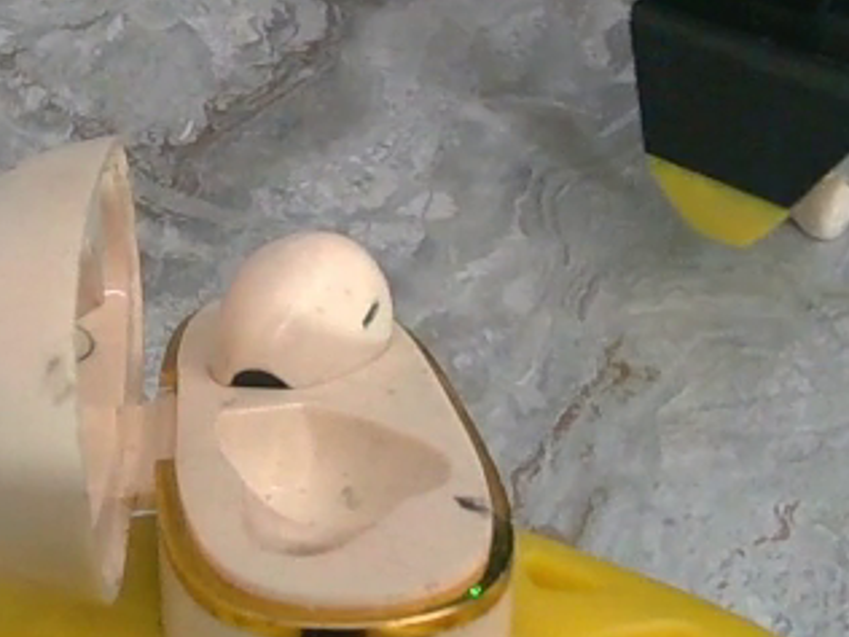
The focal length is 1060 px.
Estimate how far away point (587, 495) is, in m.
0.23
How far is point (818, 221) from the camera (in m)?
0.29
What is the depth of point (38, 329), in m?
0.06
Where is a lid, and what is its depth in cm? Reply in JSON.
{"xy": [12, 417], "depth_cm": 5.9}
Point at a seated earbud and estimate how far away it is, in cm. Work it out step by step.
Location: (304, 315)
Edge pixels: (221, 310), (390, 310)
Apparent size = 390 - 221 = 169 px
Real size ~ 1.2 cm
Distance = focal length * real size / apparent size = 1060 * 1.2 / 169 = 7.5 cm
